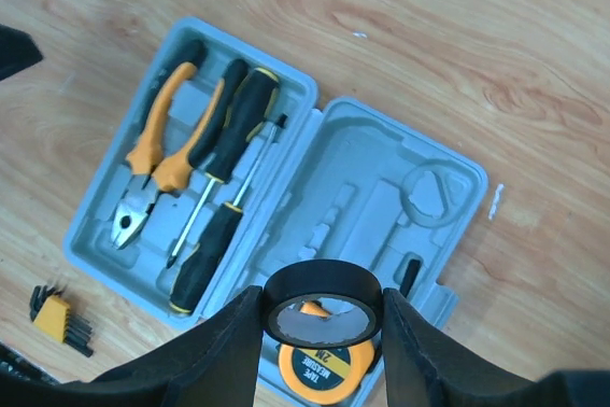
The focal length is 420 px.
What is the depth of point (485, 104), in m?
0.294
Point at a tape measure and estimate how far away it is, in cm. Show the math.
Pixel: (324, 376)
Edge pixels: (282, 375), (365, 371)
Span in pixels = sqrt((365 - 282)^2 + (375 - 371)^2) = 83 px
Actual span ≈ 5.6 cm
Distance = focal length * actual span / span in pixels = 420 * 5.6 / 83 = 28.3 cm
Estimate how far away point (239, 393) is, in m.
0.109
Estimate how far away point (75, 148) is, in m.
0.331
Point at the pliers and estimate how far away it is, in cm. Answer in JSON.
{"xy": [156, 176], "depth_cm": 29.7}
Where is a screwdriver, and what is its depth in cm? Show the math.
Pixel: (197, 270)
Edge pixels: (176, 310), (277, 118)
Span in pixels = sqrt((277 - 176)^2 + (310 - 118)^2) = 217 px
Actual span ≈ 15.3 cm
Distance = focal length * actual span / span in pixels = 420 * 15.3 / 217 = 29.6 cm
